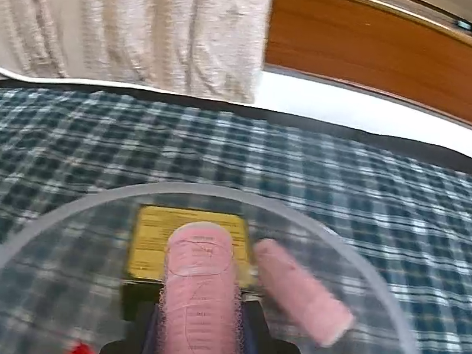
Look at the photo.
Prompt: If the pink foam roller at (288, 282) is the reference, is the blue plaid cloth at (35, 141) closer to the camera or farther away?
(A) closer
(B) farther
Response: (B)

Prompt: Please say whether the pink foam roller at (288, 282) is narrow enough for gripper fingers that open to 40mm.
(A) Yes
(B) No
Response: (A)

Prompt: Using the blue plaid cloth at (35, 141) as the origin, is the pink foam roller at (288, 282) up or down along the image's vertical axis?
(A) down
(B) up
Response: (A)

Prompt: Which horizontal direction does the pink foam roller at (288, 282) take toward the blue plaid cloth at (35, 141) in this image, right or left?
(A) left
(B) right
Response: (A)

